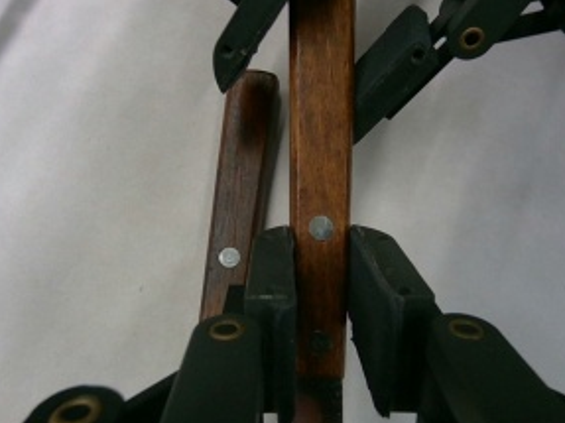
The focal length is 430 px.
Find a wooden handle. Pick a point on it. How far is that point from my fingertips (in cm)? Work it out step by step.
Where the fingertips would meet: at (321, 260), depth ≈ 11.4 cm
Wooden handle: at (252, 101), depth ≈ 13.4 cm
Forward = object depth − fingertip depth = 13.4 − 11.4 = 2.0 cm
Right of the fingertips ≈ -2.0 cm
Down from the fingertips ≈ -4.9 cm
Distance = √(forward² + right² + down²) = √(2.0² + (-2.0)² + (-4.9)²) = 5.7 cm
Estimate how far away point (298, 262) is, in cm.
8.9
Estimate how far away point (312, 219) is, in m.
0.089
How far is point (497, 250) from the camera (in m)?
0.136
